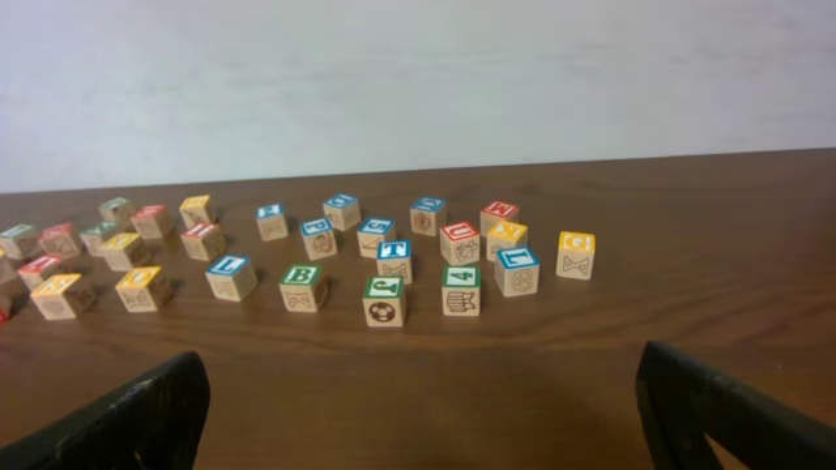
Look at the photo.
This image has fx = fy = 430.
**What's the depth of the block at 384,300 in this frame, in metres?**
Roughly 0.335 metres.

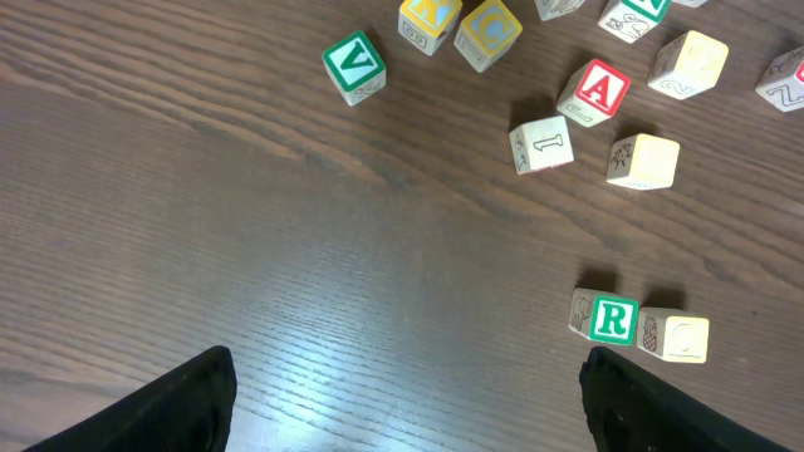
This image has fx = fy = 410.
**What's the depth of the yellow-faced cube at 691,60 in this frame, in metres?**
Roughly 0.263 metres.

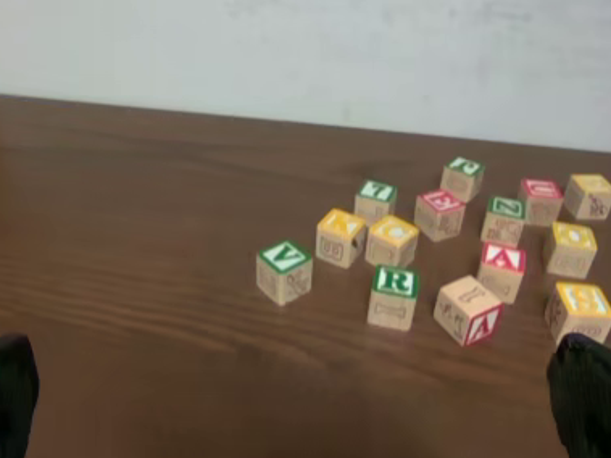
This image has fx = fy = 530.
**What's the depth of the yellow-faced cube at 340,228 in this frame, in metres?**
Roughly 0.407 metres.

